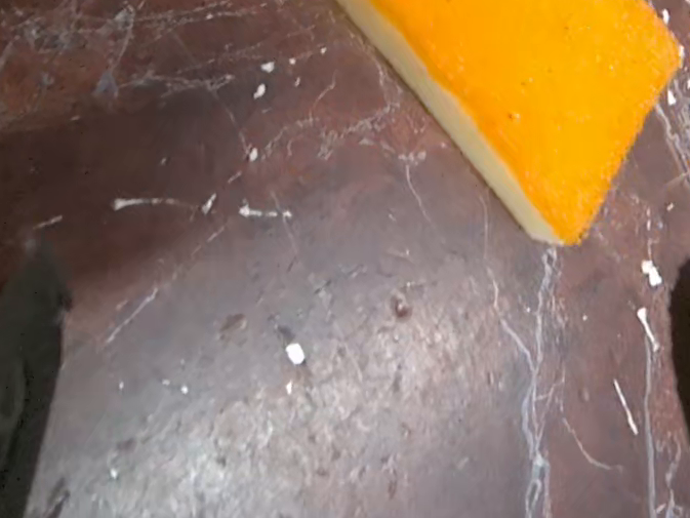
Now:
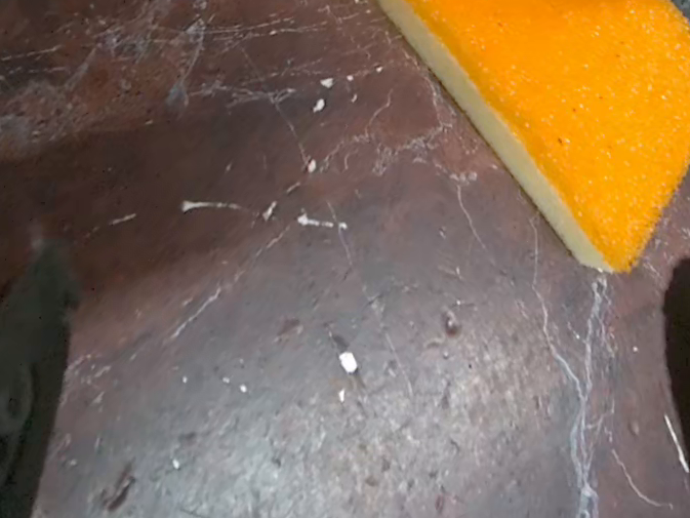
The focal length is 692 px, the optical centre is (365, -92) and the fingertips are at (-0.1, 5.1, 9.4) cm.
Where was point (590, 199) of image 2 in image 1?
[540, 173]
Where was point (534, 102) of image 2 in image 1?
[483, 77]
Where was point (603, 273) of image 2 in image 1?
[553, 245]
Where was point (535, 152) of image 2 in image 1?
[485, 128]
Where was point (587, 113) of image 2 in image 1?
[536, 86]
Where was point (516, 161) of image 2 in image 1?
[465, 138]
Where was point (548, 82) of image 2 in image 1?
[496, 57]
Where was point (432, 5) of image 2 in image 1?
out of view
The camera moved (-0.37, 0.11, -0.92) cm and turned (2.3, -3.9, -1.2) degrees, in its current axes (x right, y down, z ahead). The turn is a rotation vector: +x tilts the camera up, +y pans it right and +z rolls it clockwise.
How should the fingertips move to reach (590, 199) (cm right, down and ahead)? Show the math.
Match in image 1: (540, 173)
Lens distortion: small, but non-square pixels can throw off triangulation
Estimated depth ≈ 18.9 cm
Right of the camera ≈ 6.1 cm
Down from the camera ≈ 7.4 cm
From the fingertips = (right, down, depth) - fingertips = (6.1, 7.4, 18.9) - (-0.1, 5.1, 9.4) = (6.2, 2.3, 9.5) cm
Would the fingertips close on that exact spot? no
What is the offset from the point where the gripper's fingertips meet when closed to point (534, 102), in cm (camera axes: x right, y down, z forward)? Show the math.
Match in image 1: (483, 77)
Lens distortion: small, but non-square pixels can throw off triangulation
Estimated depth ≈ 18.9 cm
Right of the camera ≈ 4.6 cm
Down from the camera ≈ 4.9 cm
From the fingertips = (right, down, depth) - fingertips = (4.6, 4.9, 18.9) - (-0.1, 5.1, 9.4) = (4.7, -0.2, 9.5) cm
Would the fingertips close on that exact spot? no
